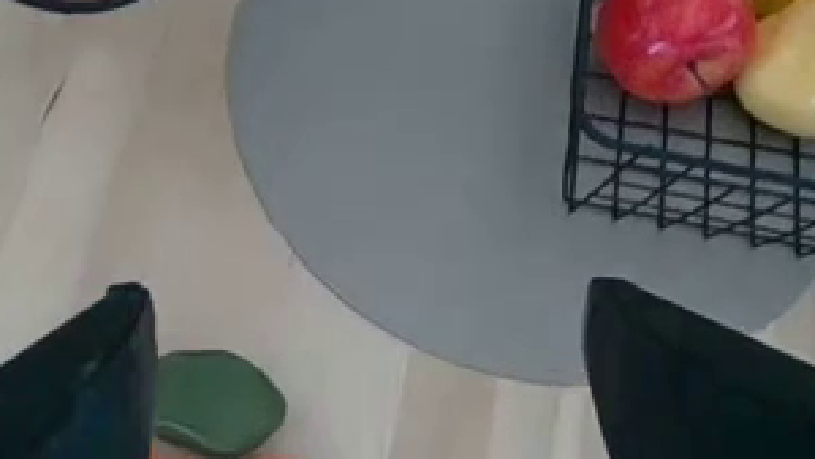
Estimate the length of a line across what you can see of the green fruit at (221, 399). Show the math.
Actual size: about 4.9 cm
Endpoints: (221, 351), (221, 457)
Size in pixels = 457 - 351 = 106 px
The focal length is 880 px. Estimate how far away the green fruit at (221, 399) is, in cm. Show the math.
Distance from the camera = focal length * actual size / size in pixels = 880 * 4.9 / 106 = 40.7 cm
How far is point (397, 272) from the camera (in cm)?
48.2
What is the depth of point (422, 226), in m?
0.493
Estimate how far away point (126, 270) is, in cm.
48.3
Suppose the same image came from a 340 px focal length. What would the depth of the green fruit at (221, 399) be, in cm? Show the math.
Distance from the camera = focal length * actual size / size in pixels = 340 * 4.9 / 106 = 15.7 cm
